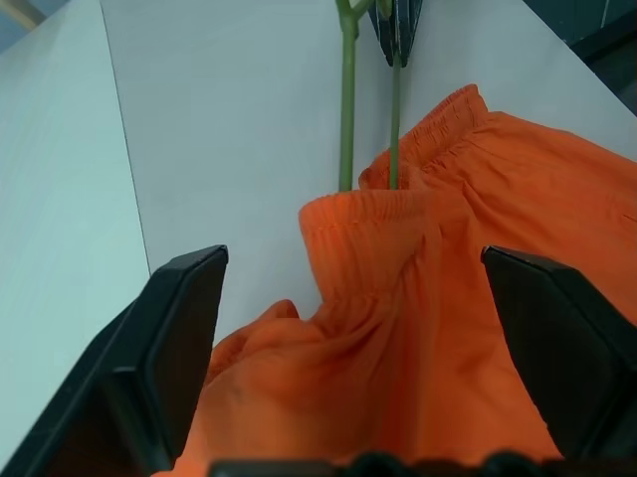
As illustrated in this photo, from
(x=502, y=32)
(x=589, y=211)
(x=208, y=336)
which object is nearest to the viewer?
(x=208, y=336)

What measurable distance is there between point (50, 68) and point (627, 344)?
0.645m

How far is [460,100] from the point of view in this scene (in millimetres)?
257

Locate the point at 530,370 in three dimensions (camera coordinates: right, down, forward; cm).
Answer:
(4.5, 2.8, 8.2)

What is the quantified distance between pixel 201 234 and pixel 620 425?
1.013 ft

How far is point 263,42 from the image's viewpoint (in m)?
0.375

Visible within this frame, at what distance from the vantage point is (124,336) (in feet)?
0.210

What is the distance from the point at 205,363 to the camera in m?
0.084

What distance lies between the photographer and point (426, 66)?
293 mm

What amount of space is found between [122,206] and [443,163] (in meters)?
0.298

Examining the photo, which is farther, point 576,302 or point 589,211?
point 589,211

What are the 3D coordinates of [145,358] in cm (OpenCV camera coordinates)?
(-2.7, 1.9, 6.0)

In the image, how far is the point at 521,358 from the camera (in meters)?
0.086

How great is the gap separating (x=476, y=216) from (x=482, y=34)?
0.481 ft

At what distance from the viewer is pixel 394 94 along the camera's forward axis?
294 mm

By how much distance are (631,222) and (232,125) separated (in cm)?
30.1

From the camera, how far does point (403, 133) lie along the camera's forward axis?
285mm

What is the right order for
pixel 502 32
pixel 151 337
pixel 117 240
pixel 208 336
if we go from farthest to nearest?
pixel 117 240 > pixel 502 32 > pixel 208 336 > pixel 151 337

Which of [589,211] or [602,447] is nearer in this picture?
[602,447]

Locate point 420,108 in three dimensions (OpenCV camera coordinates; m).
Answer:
(0.075, -0.094, 0.285)

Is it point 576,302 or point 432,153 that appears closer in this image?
point 576,302

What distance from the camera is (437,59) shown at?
291 millimetres

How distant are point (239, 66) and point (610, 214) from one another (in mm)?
326
